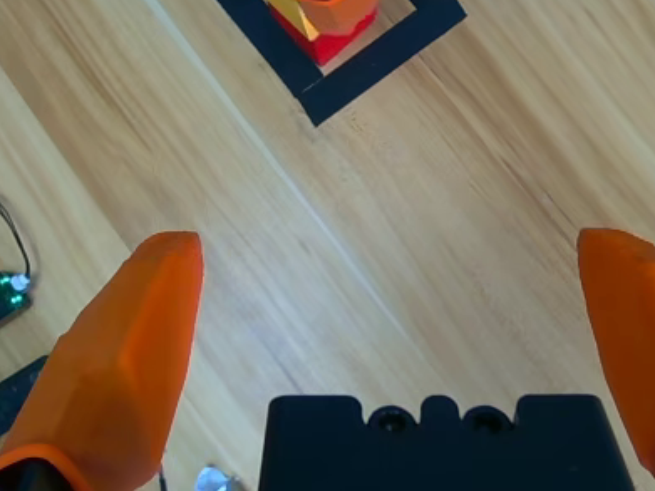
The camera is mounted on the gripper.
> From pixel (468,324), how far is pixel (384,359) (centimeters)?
4.7
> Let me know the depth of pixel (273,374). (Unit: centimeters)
34.6
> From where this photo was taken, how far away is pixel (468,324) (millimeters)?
338
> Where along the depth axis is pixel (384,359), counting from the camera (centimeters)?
34.1
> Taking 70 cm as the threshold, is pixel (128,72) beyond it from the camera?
No
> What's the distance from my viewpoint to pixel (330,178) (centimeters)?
34.9
